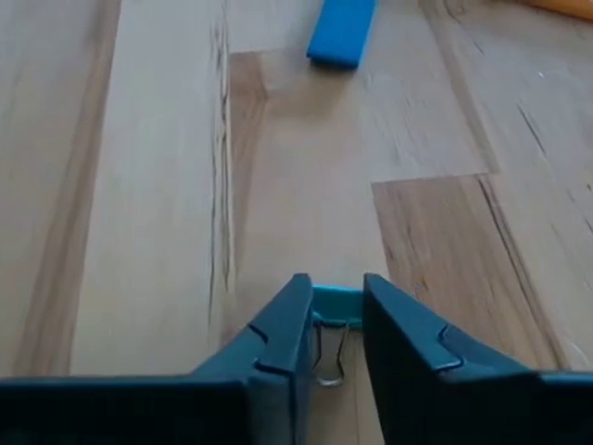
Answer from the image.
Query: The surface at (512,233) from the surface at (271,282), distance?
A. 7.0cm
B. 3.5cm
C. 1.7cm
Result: A.
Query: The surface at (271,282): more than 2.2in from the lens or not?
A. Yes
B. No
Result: A.
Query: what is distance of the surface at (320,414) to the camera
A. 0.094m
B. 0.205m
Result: A.
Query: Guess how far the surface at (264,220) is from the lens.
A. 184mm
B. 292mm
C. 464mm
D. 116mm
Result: D.
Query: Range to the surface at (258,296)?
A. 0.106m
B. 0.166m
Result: A.
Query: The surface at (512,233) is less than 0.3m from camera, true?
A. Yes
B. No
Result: A.
